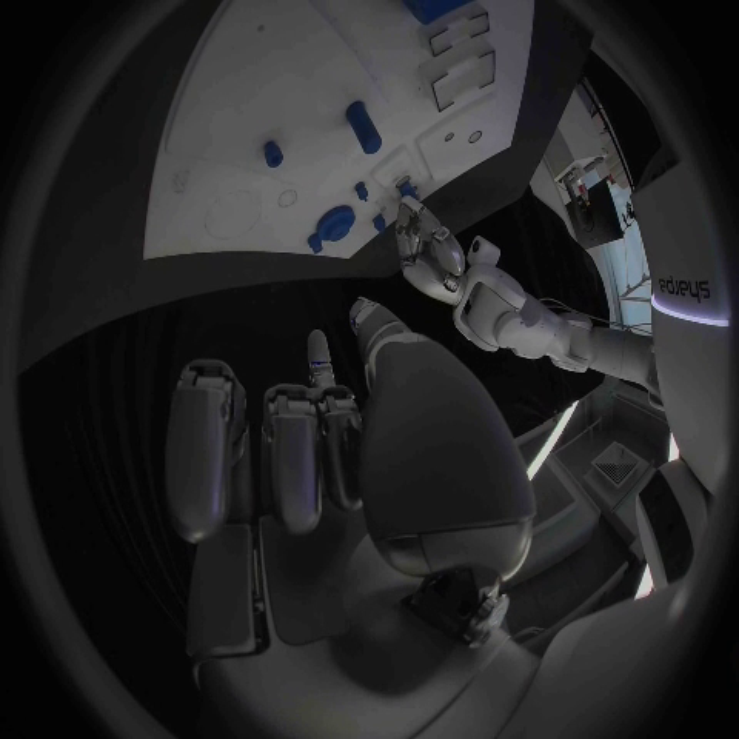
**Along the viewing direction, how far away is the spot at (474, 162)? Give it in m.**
approximately 0.259 meters

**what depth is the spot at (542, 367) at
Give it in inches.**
approximately 38.0 inches

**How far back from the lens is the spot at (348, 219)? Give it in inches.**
approximately 10.9 inches

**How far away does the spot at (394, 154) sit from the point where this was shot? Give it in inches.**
approximately 7.8 inches

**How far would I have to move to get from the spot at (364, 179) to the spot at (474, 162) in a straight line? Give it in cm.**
approximately 21.5 centimeters

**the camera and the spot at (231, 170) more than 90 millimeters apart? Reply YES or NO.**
YES

